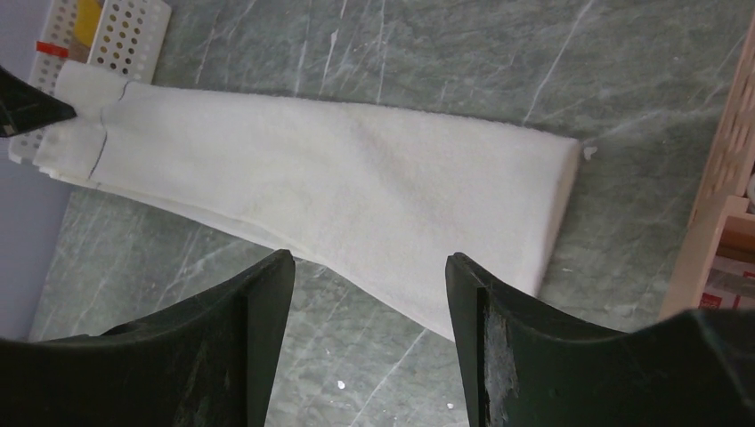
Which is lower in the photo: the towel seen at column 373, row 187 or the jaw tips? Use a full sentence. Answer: In the photo, the jaw tips appear lower than the towel seen at column 373, row 187.
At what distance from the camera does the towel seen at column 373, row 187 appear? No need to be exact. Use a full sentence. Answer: Measured from the camera, the towel is 342 mm away.
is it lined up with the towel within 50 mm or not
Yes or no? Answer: No.
